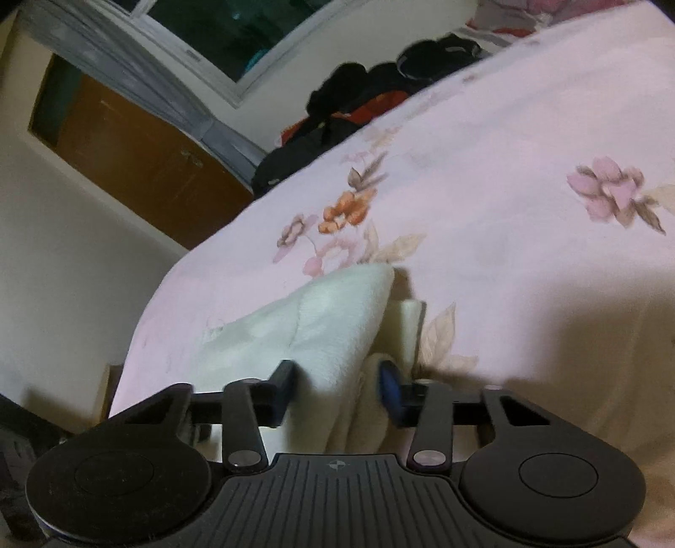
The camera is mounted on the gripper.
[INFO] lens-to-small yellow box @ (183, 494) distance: Not in view.
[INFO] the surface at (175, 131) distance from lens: 60.9in.
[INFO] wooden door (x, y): (139, 156)
